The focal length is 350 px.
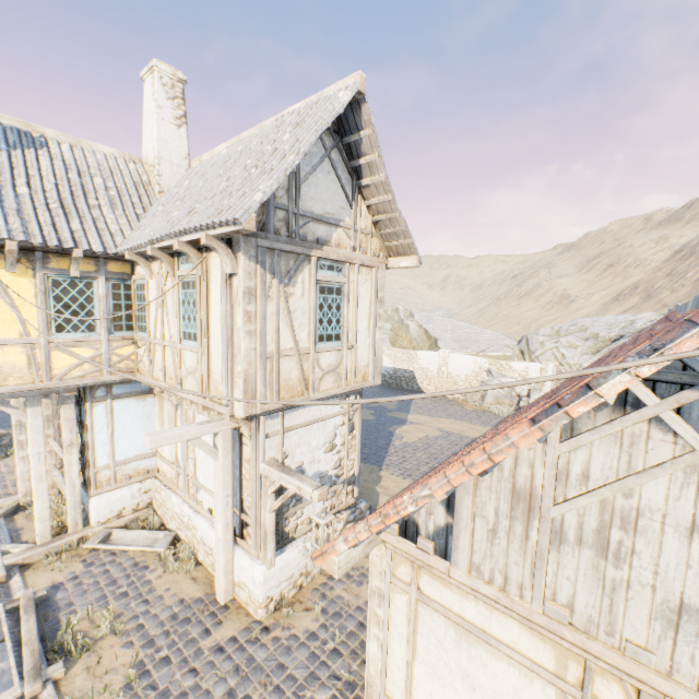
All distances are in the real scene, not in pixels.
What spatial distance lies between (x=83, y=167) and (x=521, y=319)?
7919 centimetres

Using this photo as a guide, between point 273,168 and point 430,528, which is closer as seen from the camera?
point 430,528

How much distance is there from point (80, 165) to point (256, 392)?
7.83 metres

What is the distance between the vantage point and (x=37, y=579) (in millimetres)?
7410

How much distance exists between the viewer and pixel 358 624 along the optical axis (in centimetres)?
658

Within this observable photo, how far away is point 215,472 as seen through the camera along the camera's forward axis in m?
6.71

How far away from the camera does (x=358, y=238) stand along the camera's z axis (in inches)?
311

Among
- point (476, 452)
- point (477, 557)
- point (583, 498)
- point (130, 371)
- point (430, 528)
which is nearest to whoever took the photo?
point (476, 452)

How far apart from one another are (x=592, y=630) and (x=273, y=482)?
497 cm

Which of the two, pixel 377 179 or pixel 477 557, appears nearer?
pixel 477 557

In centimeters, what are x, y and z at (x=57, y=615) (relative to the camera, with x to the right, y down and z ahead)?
(-550, 501, 658)

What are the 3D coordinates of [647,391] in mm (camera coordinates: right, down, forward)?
(2257, 319, 2650)

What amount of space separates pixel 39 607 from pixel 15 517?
13.7 feet

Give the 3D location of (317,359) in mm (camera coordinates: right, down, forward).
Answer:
(-661, 213, 7172)

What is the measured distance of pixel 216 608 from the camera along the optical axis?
22.4ft

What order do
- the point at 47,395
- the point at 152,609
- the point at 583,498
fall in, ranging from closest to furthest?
1. the point at 583,498
2. the point at 152,609
3. the point at 47,395

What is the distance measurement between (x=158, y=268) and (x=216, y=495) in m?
4.83

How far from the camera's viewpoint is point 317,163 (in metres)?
6.75

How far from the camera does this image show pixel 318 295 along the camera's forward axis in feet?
23.0

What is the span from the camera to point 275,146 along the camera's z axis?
6.21m

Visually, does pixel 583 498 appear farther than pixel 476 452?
Yes

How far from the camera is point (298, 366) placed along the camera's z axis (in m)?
6.78

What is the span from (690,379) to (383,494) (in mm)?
9887
